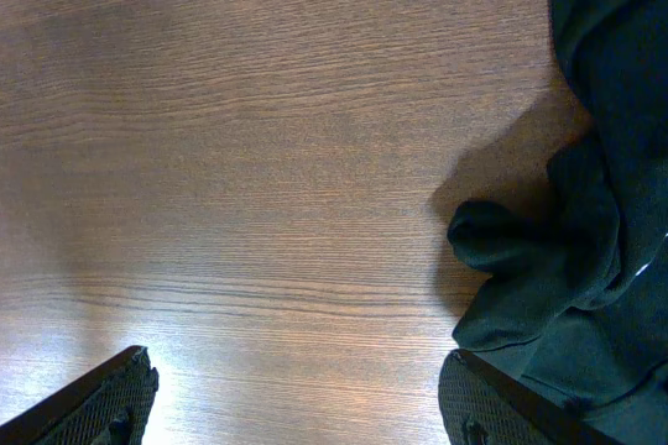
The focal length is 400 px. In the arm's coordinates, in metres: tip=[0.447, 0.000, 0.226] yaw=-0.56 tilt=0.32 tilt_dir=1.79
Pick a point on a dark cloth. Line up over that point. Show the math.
Dark cloth: pixel (578, 320)
Where the gripper would land: (364, 207)
Error right in the image ≈ 0.148 m
Error up in the image ≈ -0.065 m
Image right, in the arm's axes = (cos(yaw), sin(yaw)) = (cos(-0.56), sin(-0.56)) = (0.847, -0.531)
Image up, in the arm's axes = (-sin(yaw), cos(yaw)) = (0.531, 0.847)
Move = error right × image right + error up × image up = 0.148 × (0.847, -0.531) + (-0.065) × (0.531, 0.847) = (0.091, -0.134) m
New position = tip + move = (0.447, 0.000) + (0.091, -0.134) = (0.538, -0.134) m
Distance to move = √(0.091² + (-0.134)²) = 0.162 m
Lined up already (within 0.02 m)? 0.162 ≥ 0.02, so no
